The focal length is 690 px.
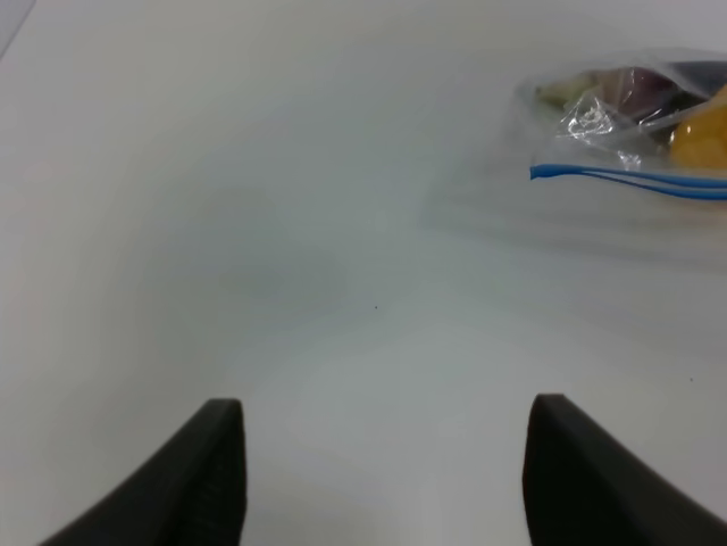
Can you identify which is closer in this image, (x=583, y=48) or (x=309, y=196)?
(x=309, y=196)

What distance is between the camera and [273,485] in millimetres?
312

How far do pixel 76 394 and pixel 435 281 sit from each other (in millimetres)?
193

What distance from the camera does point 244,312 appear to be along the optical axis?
1.211 feet

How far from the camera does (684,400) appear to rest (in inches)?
13.51

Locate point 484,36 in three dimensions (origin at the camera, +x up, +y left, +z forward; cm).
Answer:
(17.7, -9.4, 53.1)

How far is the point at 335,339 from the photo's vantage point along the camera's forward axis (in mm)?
360

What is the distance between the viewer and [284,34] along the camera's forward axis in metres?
0.527

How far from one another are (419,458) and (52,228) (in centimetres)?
24.7

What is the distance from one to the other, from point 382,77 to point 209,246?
0.189 m

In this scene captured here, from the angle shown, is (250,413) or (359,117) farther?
(359,117)

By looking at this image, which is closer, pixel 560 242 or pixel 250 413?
pixel 250 413

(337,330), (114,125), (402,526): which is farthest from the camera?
(114,125)

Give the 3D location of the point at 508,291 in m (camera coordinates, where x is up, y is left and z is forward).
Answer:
(-0.013, -0.081, 0.382)

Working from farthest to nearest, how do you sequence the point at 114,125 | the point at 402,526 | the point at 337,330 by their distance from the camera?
1. the point at 114,125
2. the point at 337,330
3. the point at 402,526

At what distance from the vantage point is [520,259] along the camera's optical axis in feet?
1.301

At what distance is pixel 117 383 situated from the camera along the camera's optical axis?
1.119ft

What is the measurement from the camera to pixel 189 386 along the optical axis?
34.1cm

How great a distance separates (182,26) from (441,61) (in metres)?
0.198

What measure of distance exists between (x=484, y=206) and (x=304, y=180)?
0.368 feet

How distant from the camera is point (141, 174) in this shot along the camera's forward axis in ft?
1.413

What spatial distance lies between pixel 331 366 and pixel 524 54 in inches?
11.88

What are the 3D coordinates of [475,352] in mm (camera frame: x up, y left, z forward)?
(-43, -59, 357)
